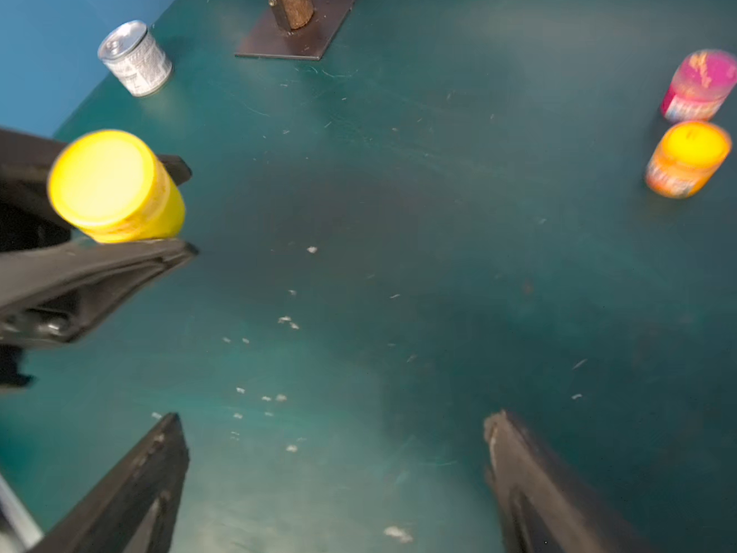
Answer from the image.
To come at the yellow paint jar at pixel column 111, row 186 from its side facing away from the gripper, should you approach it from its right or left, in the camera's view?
left
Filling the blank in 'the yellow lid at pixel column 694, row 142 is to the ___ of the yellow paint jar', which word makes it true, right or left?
right
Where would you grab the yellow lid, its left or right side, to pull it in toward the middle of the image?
left
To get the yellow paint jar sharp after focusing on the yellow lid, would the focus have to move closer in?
yes
